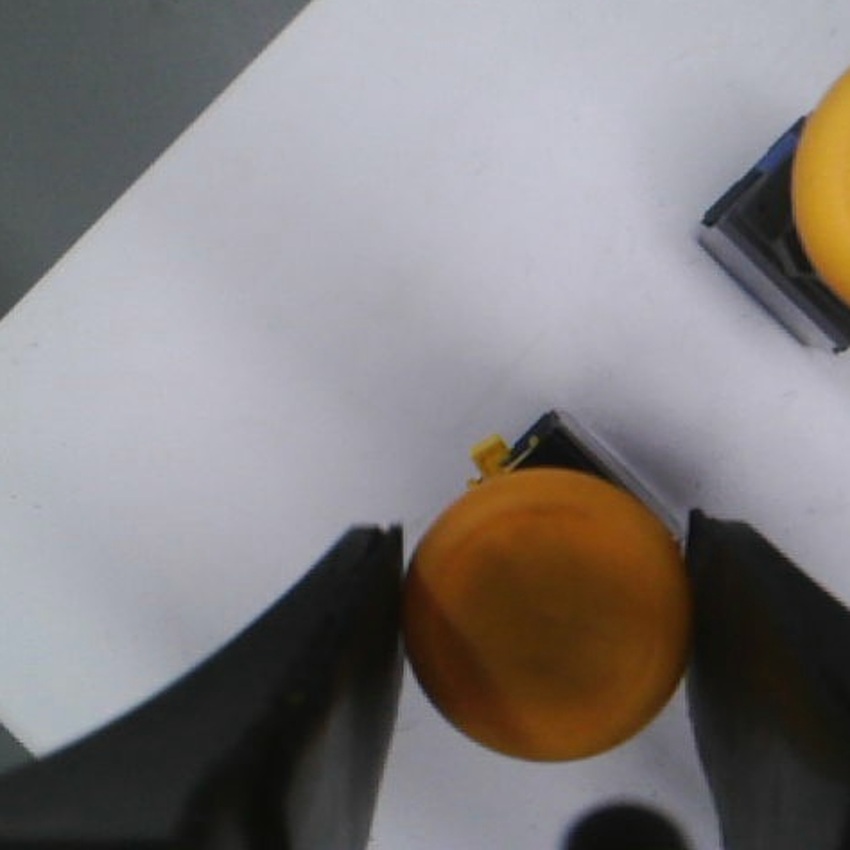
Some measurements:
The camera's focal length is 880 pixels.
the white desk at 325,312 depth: 19 cm
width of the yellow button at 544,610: 4 cm
